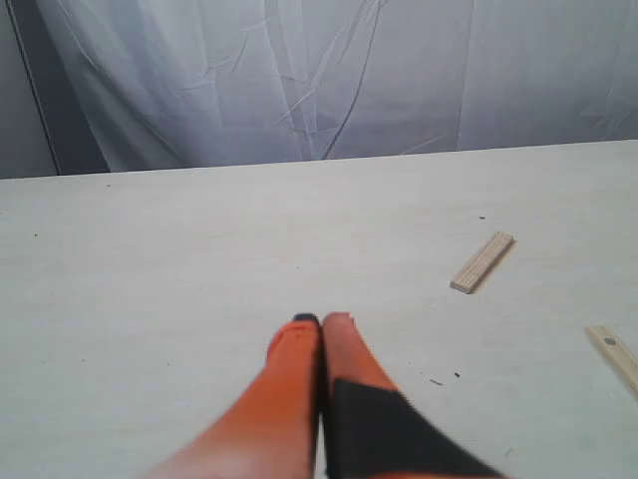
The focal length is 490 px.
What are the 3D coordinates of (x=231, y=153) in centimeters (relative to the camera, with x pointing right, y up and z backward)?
(-14.9, 11.1, -85.0)

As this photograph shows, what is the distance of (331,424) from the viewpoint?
89 millimetres

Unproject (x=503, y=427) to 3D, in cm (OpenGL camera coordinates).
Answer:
(12.0, -13.5, -31.8)

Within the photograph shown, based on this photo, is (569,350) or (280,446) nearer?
(280,446)

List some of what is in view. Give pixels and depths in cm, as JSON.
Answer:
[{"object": "slanted stick", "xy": [483, 261], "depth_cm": 47.9}]

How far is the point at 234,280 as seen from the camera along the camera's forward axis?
46.0 cm

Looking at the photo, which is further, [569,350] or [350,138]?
[350,138]

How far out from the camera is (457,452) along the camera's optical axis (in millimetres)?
66

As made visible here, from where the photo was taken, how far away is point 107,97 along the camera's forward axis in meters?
0.863

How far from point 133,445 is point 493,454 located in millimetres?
223

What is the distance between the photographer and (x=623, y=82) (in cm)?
83.2

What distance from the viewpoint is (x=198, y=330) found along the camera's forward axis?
40.2 centimetres

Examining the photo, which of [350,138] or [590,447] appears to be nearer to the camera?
[590,447]

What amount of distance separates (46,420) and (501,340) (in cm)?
33.1

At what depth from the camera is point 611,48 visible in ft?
2.624

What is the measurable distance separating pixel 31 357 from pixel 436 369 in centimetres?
30.5

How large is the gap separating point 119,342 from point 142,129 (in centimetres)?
58.1

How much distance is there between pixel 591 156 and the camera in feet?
2.333
